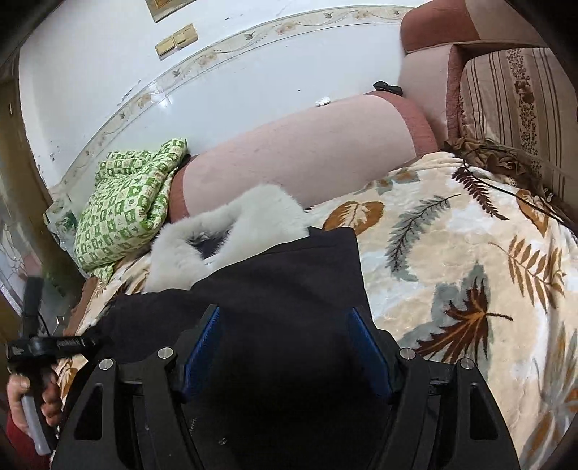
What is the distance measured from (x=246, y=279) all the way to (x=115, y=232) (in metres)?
0.52

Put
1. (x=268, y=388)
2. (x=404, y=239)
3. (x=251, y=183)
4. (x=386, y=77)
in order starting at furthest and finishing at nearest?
(x=386, y=77) > (x=251, y=183) > (x=404, y=239) > (x=268, y=388)

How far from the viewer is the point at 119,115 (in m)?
0.62

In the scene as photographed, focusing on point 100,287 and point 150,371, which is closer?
point 150,371

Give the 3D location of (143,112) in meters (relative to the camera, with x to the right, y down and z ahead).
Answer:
(-0.570, -0.546, 0.628)

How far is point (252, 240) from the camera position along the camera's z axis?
31.7cm

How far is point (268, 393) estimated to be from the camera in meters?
0.14

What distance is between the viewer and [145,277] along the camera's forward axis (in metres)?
0.50

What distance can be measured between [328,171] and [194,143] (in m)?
0.54

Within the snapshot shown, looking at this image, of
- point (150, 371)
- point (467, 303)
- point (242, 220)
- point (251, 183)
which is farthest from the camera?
point (251, 183)

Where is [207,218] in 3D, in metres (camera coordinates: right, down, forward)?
(-0.161, -0.064, 0.439)

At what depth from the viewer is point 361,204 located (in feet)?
1.37

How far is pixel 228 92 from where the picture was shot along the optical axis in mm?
625

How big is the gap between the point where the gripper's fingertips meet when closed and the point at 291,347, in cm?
5.8

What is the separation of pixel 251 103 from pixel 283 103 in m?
0.12

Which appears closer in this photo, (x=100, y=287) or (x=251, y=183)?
(x=251, y=183)

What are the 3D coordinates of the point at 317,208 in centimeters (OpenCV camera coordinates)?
(7.3, -9.1, 48.9)

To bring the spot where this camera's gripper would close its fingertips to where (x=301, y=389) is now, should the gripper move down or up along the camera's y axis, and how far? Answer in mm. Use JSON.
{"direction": "down", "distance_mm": 69}

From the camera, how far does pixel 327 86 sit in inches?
24.41

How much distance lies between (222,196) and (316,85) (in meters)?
0.52

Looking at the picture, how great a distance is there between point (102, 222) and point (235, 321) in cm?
61.3

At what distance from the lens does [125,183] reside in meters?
0.52

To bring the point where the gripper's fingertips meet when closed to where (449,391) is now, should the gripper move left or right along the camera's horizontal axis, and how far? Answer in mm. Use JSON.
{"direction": "right", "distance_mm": 63}

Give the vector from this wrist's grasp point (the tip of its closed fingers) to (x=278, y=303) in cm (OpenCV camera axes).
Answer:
(-0.7, 1.5, 7.7)

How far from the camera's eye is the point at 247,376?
15.2 centimetres

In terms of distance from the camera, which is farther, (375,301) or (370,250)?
(370,250)

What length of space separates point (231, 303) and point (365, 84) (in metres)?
0.83
